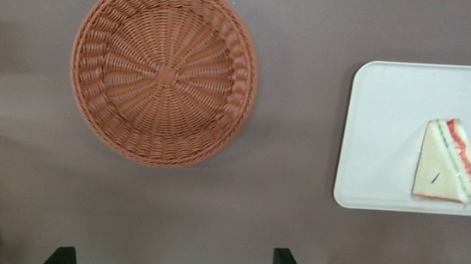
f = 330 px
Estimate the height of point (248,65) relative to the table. Relative to the table, the height of point (248,65) is 5.9 cm.
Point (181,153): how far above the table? Point (181,153) is 3.9 cm above the table.
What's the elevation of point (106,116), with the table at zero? Measured up from the table, point (106,116) is at 2.7 cm.
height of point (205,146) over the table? Measured up from the table, point (205,146) is at 4.5 cm.
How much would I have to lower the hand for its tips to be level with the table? The tool tip's height over the table is 43.6 cm.
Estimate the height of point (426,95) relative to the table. Measured up from the table, point (426,95) is at 0.0 cm.
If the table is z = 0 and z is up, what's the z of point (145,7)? Point (145,7) is 1.5 cm above the table.
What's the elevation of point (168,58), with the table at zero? Point (168,58) is 1.5 cm above the table.
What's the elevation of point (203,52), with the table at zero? Point (203,52) is 1.6 cm above the table.
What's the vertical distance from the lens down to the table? The camera is 57.7 cm above the table.
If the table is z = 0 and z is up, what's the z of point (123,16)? Point (123,16) is 1.9 cm above the table.
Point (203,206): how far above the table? Point (203,206) is 0.0 cm above the table.
